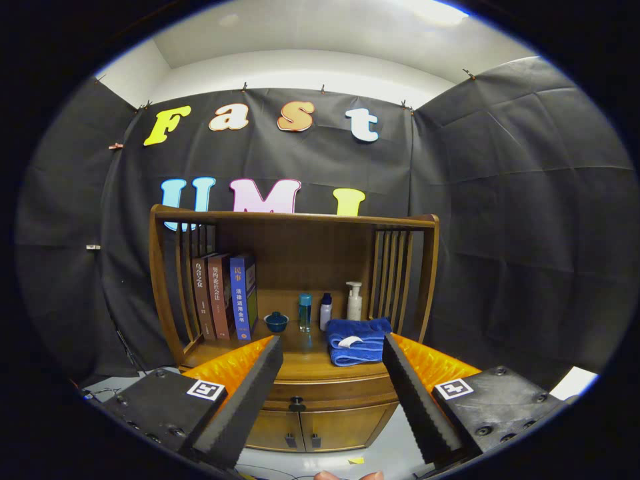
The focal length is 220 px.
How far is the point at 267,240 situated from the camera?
0.703 meters

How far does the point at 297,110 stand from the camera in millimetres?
1041

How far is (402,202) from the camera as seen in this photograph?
44.61 inches

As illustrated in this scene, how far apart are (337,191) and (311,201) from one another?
0.487 ft

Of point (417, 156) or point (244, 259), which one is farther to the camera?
point (417, 156)

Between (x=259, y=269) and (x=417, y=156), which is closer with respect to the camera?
(x=259, y=269)

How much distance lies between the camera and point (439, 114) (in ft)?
3.048

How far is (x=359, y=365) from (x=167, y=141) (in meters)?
1.497

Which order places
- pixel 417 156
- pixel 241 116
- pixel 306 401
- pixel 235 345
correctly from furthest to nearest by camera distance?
pixel 417 156
pixel 241 116
pixel 235 345
pixel 306 401

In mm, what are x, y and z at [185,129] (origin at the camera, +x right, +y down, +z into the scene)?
(-794, -743, 933)

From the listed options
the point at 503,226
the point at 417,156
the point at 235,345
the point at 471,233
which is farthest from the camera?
the point at 417,156

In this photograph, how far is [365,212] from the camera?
1.113 meters

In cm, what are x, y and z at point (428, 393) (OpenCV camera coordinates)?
(4.5, 7.4, 6.1)

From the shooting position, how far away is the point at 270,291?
70.2 cm

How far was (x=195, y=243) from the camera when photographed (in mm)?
511

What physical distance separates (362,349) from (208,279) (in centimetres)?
42.7

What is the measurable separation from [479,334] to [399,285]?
0.590 metres

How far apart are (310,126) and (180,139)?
2.486 feet

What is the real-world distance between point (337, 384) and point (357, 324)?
0.695 feet

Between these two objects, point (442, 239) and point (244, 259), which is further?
point (442, 239)

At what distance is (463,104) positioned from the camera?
72.0cm

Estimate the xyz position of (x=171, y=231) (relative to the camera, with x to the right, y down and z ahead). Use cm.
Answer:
(-76.0, -5.7, 92.6)

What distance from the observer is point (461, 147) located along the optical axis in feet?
2.720
